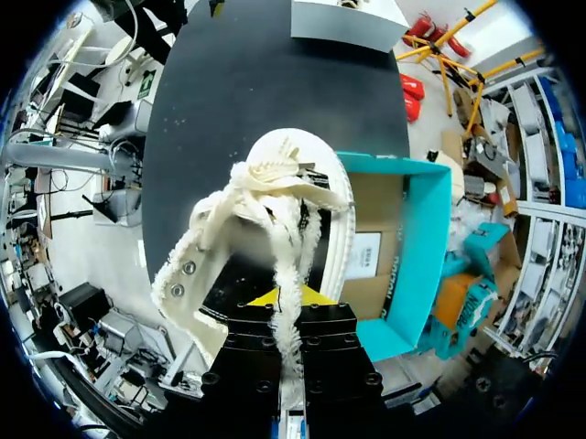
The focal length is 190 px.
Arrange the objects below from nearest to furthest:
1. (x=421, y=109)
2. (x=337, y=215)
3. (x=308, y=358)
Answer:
1. (x=308, y=358)
2. (x=337, y=215)
3. (x=421, y=109)

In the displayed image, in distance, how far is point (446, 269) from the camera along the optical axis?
1051mm

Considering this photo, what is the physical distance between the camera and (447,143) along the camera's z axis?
1.113m

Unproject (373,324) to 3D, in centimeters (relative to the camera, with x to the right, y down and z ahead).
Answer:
(20.8, 28.4, 42.8)

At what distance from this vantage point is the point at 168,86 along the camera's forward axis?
0.353 metres

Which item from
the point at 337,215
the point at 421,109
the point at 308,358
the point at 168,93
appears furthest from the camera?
the point at 421,109

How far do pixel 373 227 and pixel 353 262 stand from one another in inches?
3.63

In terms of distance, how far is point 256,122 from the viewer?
1.257 ft

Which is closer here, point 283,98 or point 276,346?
point 276,346

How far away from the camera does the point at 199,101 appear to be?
0.367m

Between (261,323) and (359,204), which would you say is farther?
(359,204)

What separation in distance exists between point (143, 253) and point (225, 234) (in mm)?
1521

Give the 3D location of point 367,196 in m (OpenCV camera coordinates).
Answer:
(0.163, -0.047, 0.410)

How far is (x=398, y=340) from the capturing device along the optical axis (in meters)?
0.344

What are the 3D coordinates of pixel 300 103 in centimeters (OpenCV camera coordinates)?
(1.4, -25.6, 38.3)

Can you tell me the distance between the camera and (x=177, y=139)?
0.376 metres

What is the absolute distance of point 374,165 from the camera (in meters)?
0.317

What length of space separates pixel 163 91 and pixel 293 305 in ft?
1.947

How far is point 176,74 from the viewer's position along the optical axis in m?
0.349

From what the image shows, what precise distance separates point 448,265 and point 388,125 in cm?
124.2

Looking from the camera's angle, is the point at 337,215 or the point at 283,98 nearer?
the point at 337,215

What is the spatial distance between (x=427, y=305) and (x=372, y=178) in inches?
11.99

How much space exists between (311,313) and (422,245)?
36.2 cm
